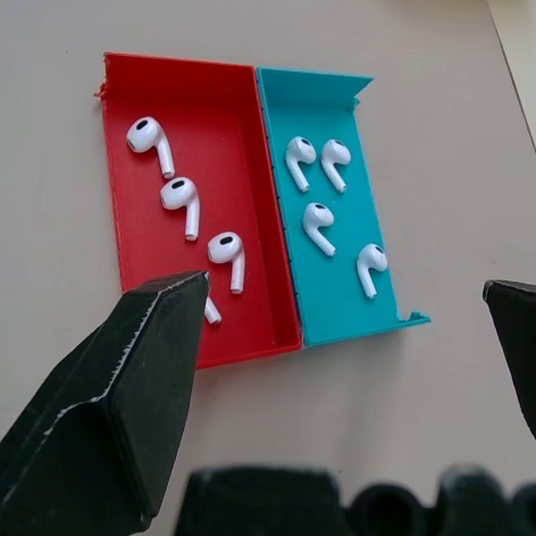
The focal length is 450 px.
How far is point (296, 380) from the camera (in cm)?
22.9
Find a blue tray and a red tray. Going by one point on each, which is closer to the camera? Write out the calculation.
Blue tray: pixel (309, 105), depth ≈ 27.3 cm
Red tray: pixel (206, 103), depth ≈ 24.6 cm
Compare the depths: 24.6 < 27.3
Closer: red tray
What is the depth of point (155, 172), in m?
0.226
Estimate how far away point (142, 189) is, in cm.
22.2
